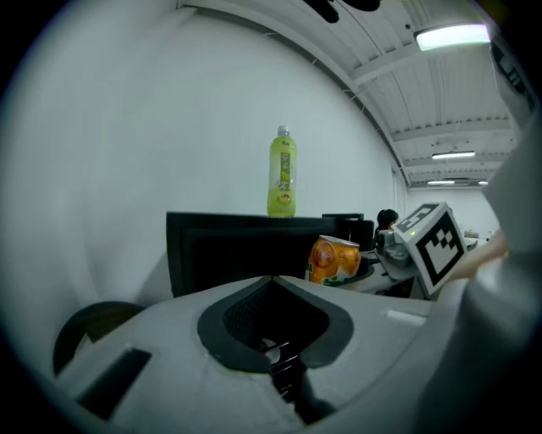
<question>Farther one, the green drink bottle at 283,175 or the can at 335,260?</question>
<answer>the green drink bottle</answer>
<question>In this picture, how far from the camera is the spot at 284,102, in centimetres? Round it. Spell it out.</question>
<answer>seventy centimetres</answer>
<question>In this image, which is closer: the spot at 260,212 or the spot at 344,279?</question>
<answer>the spot at 344,279</answer>
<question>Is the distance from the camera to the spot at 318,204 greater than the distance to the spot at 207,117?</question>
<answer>yes</answer>
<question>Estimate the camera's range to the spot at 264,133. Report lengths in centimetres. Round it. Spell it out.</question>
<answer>sixty-three centimetres</answer>
